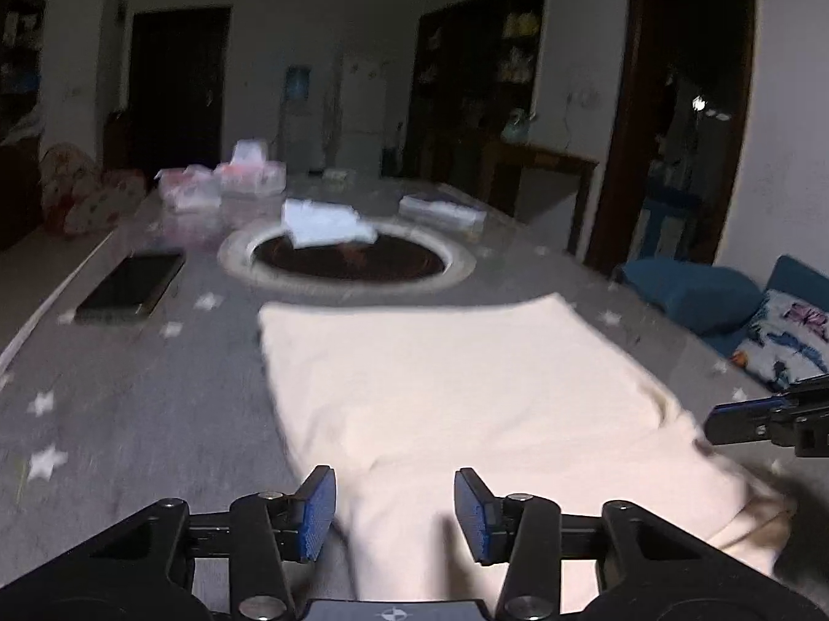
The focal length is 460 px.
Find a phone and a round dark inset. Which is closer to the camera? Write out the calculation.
Phone: pixel (132, 290), depth ≈ 37.0 cm
Round dark inset: pixel (391, 260), depth ≈ 53.4 cm
Compare the depths: 37.0 < 53.4
Answer: phone
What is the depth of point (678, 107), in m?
2.695
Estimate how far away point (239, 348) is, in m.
0.319
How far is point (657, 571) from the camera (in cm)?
6.3
